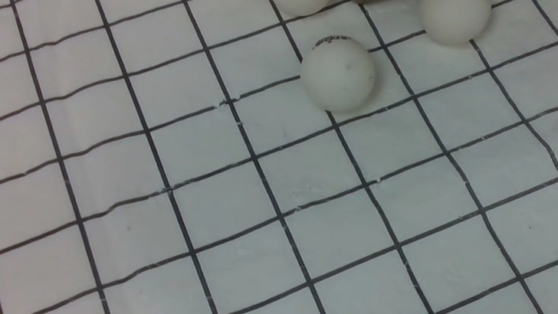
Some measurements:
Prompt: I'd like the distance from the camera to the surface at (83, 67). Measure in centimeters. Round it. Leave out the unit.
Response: 42

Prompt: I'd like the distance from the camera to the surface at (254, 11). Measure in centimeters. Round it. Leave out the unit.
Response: 43

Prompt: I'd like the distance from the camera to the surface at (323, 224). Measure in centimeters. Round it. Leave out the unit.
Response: 35

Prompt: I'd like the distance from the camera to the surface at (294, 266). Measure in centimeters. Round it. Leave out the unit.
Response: 34

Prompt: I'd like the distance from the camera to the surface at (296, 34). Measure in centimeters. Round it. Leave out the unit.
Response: 41

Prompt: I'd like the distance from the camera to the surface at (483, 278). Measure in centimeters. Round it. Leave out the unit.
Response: 33

